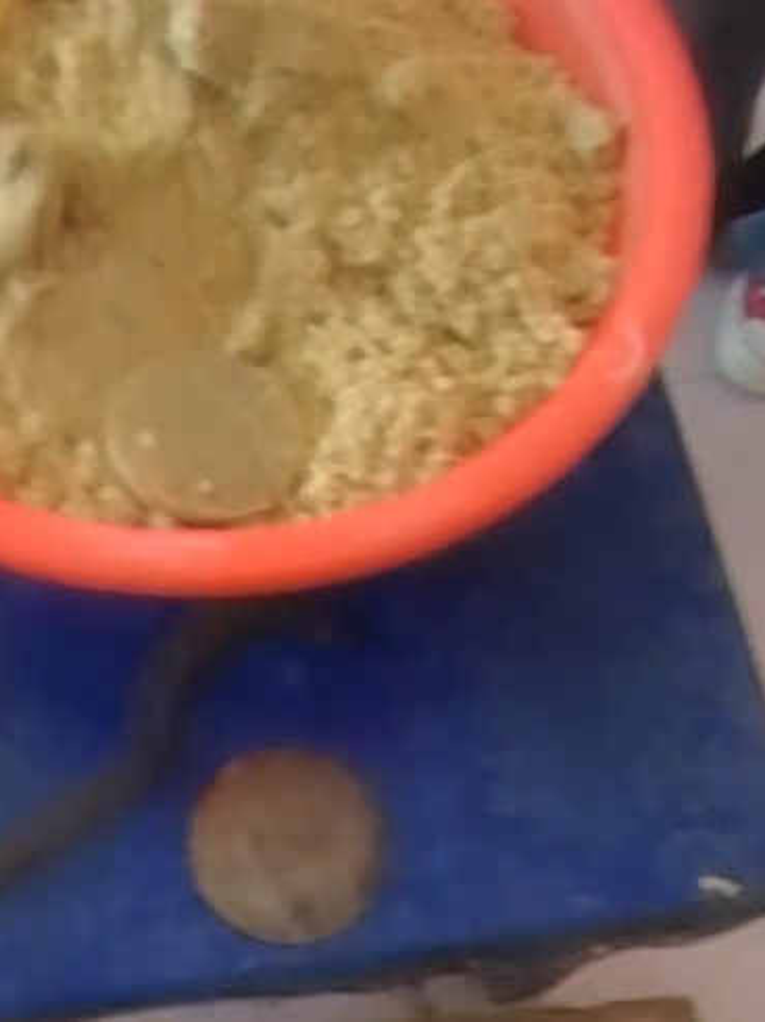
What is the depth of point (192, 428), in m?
0.554
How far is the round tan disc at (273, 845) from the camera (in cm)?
62.2
